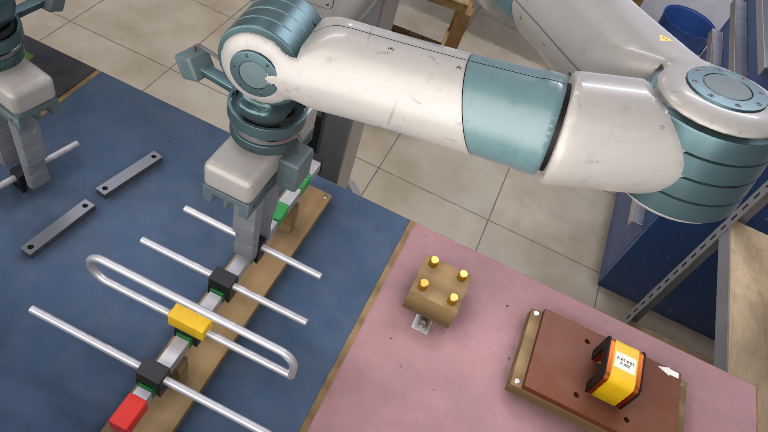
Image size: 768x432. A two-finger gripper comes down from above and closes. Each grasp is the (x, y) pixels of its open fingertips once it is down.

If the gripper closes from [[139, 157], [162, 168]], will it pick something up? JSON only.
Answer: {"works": true}

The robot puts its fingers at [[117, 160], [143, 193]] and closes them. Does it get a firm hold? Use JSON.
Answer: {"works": true}

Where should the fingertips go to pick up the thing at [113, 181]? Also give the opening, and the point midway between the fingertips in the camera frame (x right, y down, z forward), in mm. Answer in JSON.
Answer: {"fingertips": [[120, 168], [141, 184]], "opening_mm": 38, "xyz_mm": [-333, -52, 818]}

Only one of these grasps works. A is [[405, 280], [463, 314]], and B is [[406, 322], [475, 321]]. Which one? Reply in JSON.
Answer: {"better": "A", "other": "slips"}

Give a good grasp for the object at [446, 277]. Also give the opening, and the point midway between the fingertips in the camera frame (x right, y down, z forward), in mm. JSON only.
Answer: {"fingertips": [[407, 276], [467, 305]], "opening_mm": 85, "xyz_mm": [68, 96, 793]}

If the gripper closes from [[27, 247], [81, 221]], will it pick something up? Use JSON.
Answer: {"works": false, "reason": "too_narrow"}

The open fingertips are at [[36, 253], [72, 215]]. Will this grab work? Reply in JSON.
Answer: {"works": false, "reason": "too_narrow"}

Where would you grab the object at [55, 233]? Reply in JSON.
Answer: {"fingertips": [[47, 222], [72, 238]]}

